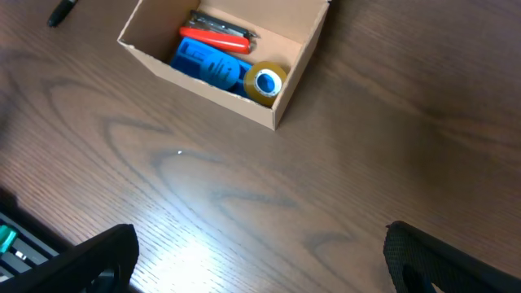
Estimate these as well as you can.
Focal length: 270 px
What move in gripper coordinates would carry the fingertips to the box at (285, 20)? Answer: Right: 1.3 inches, then up: 3.0 inches, then forward: 12.1 inches
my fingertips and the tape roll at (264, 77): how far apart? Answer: 10.7 inches
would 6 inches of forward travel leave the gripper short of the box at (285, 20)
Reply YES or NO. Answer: YES
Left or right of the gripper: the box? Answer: Right
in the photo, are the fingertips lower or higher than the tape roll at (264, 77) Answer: Lower
